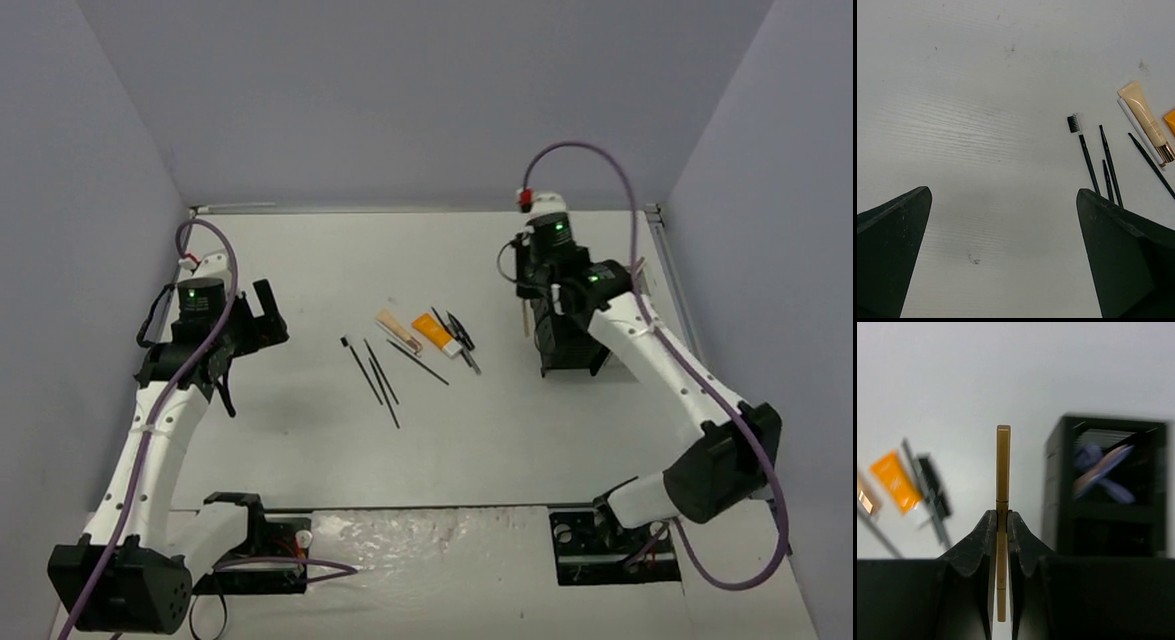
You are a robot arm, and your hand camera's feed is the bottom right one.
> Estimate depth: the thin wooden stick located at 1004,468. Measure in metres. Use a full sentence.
The distance between the lens and the thin wooden stick located at 1004,468 is 0.133 m.
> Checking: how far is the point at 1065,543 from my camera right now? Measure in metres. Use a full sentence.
Relative to the camera, the point at 1065,543 sits at a depth of 0.249 m.
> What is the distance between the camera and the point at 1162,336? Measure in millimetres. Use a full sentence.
From the lens, the point at 1162,336 is about 406 mm away.
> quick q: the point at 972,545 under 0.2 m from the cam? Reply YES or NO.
YES.
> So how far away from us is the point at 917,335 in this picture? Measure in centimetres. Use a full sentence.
Relative to the camera, the point at 917,335 sits at a depth of 39.6 cm.
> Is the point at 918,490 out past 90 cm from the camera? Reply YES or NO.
NO.
